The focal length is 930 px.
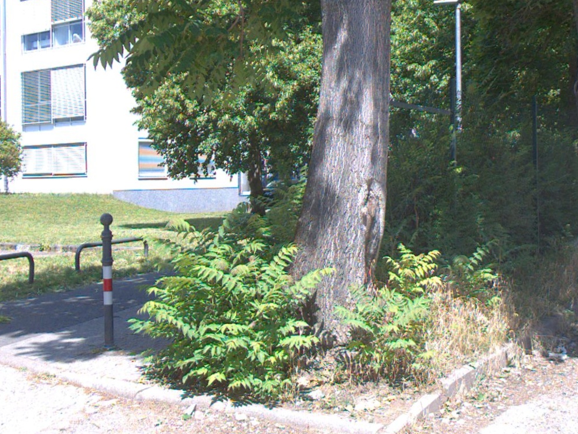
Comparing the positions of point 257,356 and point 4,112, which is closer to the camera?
point 257,356

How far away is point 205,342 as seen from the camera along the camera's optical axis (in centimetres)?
598

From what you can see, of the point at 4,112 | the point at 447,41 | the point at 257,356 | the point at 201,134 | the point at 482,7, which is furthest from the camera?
the point at 4,112

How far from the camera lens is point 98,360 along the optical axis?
714 cm

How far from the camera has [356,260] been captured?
604cm

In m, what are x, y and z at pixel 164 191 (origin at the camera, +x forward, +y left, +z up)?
(39.03, 5.20, 1.04)

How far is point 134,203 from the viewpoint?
3795 centimetres

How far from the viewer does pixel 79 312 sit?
9.58 m

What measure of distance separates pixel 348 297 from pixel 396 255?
143 centimetres

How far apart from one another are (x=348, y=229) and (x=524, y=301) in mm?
2185

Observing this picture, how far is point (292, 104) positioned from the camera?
21.8 metres

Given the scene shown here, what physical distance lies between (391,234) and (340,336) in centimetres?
172

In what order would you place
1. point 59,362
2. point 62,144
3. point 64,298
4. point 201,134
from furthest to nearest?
point 62,144 → point 201,134 → point 64,298 → point 59,362

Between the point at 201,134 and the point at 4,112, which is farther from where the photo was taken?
the point at 4,112

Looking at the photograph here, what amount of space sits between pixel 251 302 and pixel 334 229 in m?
0.70

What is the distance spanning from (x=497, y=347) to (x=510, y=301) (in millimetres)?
1081

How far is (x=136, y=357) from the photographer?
7120 millimetres

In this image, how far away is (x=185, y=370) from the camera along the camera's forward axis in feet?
20.9

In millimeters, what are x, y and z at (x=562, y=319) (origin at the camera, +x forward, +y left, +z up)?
(8057, -2360, -838)

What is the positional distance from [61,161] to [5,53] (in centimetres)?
615

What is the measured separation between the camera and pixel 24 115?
134 feet

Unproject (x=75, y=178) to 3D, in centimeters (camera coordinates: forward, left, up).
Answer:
(3877, 890, 150)

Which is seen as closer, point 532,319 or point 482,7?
point 532,319
